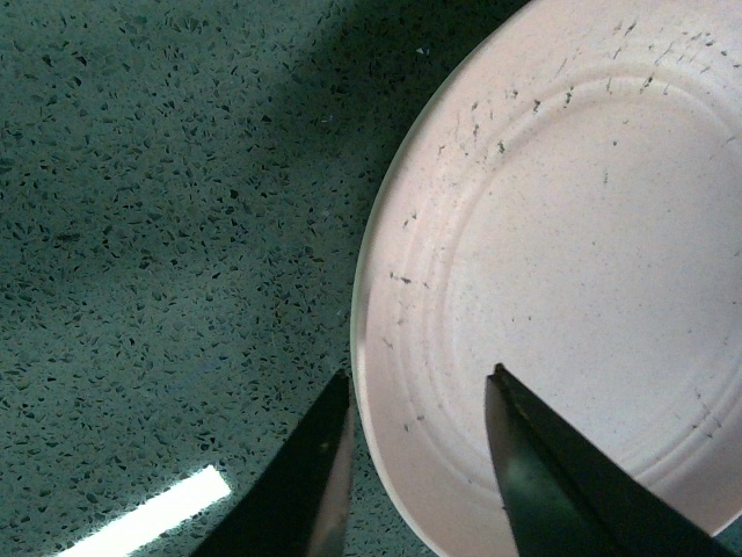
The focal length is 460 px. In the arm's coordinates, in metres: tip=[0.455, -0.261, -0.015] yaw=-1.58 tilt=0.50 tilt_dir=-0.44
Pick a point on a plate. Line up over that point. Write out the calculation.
Plate: pixel (552, 237)
Going straight down, the gripper lands at: (370, 345)
Gap right in the picture ~ 0.070 m
Gap up in the picture ~ 0.035 m
Picture right, in the arm's axes = (cos(yaw), sin(yaw)) = (cos(-1.58), sin(-1.58)) = (-0.009, -1.000)
Picture up, in the arm's axes = (-sin(yaw), cos(yaw)) = (1.000, -0.009)
Move = gap right * picture right + gap up * picture up = 0.070 * (-0.009, -1.000) + 0.035 * (1.000, -0.009) = (0.034, -0.070) m
New position = tip + move = (0.455, -0.261) + (0.034, -0.070) = (0.489, -0.331) m
Length of the move = sqrt(0.034**2 + (-0.070)**2) = 0.078 m
Already lined up (within 0.02 m)? 0.078 >= 0.02, so no
